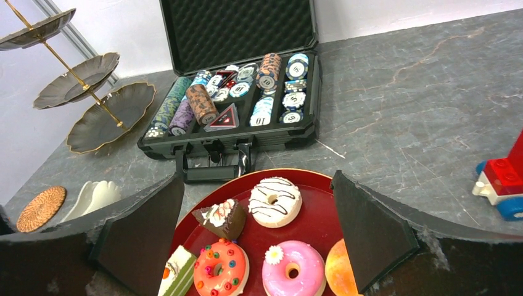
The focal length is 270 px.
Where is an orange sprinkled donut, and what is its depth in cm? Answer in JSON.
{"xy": [222, 262], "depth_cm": 31.5}
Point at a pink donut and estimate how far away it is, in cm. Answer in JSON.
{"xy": [293, 269], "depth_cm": 28.9}
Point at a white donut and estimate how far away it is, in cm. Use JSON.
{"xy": [275, 200], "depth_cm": 35.9}
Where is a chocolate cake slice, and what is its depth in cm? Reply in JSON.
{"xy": [220, 218], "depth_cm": 33.4}
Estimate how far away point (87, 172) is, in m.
0.588
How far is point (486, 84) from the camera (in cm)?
38.7
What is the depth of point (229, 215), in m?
0.338
